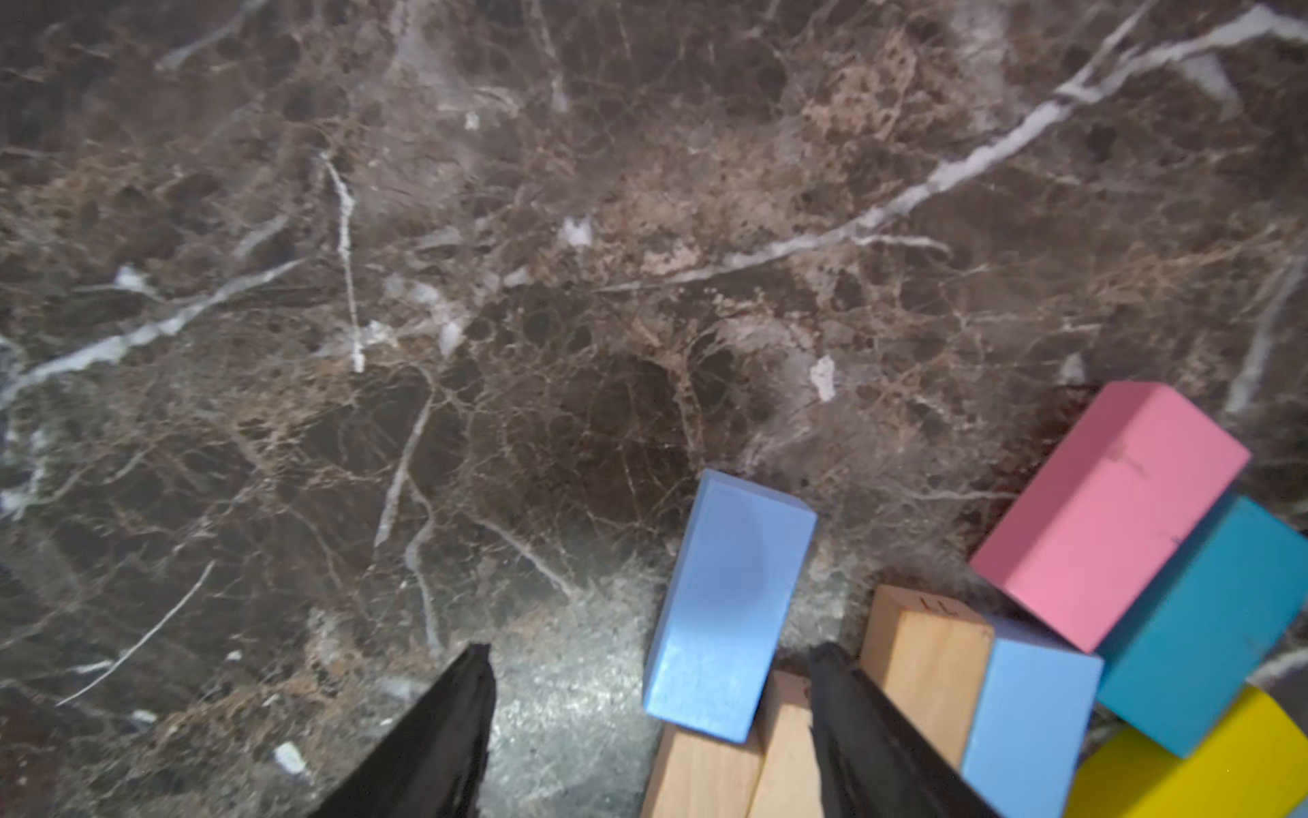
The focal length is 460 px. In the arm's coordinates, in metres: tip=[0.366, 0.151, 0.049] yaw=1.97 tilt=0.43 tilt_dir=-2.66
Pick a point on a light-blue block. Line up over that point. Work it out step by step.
Light-blue block: at (728, 610)
Where the gripper would land: (656, 608)
Error right in the image ≈ 0.019 m
Error up in the image ≈ 0.002 m
Image right, in the arm's axes = (cos(yaw), sin(yaw)) = (cos(1.97), sin(1.97)) = (-0.389, 0.921)
Image up, in the arm's axes = (-sin(yaw), cos(yaw)) = (-0.921, -0.389)
Move = error right × image right + error up × image up = 0.019 × (-0.389, 0.921) + 0.002 × (-0.921, -0.389) = (-0.009, 0.017) m
Goal = tip + move = (0.366, 0.151) + (-0.009, 0.017) = (0.357, 0.168) m
Length of the move = √((-0.009)² + 0.017²) = 0.019 m
Lined up before the move (within 0.02 m)? 0.019 < 0.02, so yes
